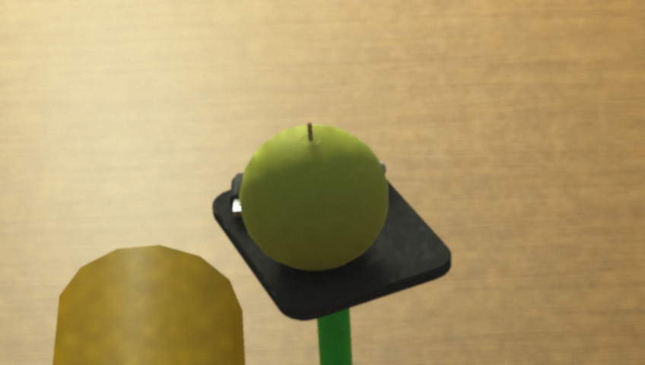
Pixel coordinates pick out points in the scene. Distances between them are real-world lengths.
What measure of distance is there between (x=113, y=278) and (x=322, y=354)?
393mm

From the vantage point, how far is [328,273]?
2.857ft

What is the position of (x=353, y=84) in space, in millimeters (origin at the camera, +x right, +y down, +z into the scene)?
(28, -88, 1423)

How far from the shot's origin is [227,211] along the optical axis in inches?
36.37

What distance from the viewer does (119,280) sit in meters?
0.570

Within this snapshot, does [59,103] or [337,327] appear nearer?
[337,327]

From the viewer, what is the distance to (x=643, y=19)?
4.909 ft

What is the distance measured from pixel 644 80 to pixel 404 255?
0.591 m

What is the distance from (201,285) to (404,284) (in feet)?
0.990

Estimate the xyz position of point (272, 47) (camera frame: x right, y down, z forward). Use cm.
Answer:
(-4.7, -12.7, 148.6)

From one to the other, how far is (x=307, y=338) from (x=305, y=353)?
17mm

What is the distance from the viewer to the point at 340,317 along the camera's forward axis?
0.932m

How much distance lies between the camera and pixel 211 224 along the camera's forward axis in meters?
1.256

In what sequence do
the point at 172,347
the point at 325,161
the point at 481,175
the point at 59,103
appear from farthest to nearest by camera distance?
1. the point at 59,103
2. the point at 481,175
3. the point at 325,161
4. the point at 172,347

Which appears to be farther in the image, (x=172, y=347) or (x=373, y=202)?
(x=373, y=202)

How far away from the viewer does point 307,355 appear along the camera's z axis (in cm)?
112.0

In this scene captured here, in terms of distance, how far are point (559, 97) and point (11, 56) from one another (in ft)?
1.695

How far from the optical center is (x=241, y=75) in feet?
4.743

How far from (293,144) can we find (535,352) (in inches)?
13.55

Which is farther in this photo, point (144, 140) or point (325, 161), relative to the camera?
point (144, 140)

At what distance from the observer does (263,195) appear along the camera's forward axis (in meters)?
0.835

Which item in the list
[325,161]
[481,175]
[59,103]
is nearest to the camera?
[325,161]

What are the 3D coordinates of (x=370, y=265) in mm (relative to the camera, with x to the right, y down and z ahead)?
(27, 46, 875)
